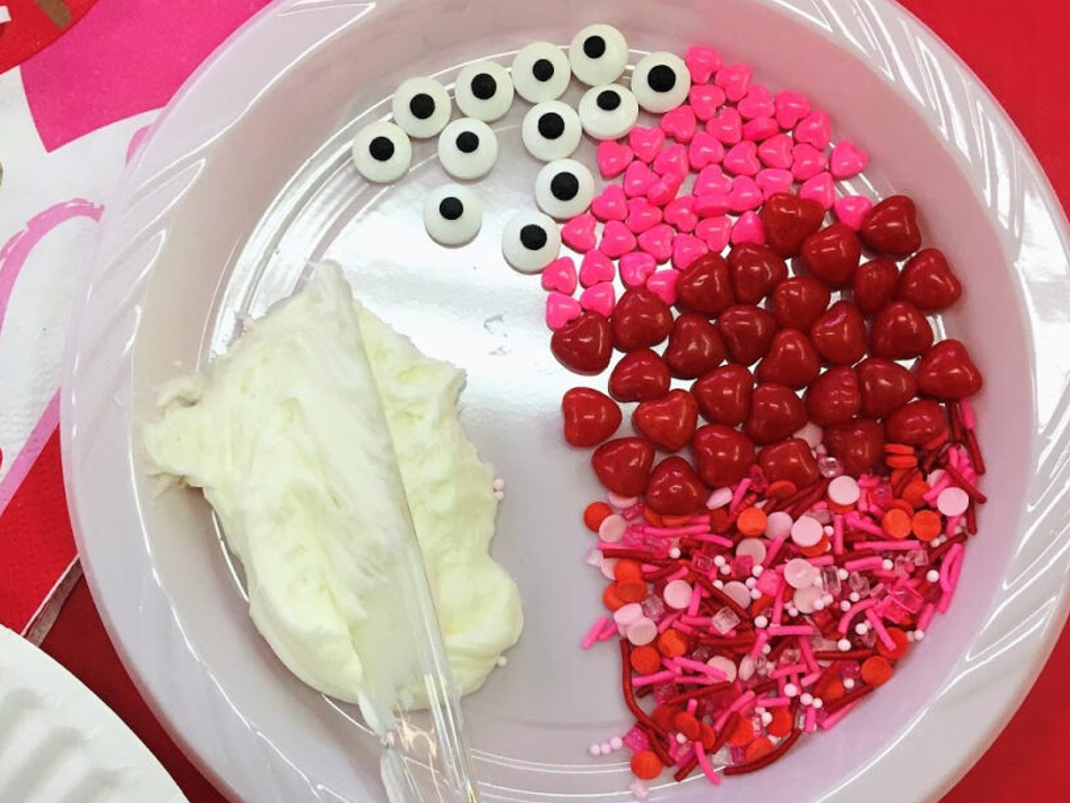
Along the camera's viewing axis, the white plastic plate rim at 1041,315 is 298 millimetres out.
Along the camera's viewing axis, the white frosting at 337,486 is 290 millimetres out.
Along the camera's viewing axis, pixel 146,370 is 297 millimetres out.
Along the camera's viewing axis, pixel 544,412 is 317 millimetres out.
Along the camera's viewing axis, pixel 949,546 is 310 millimetres out.
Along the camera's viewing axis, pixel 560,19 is 318 millimetres out.
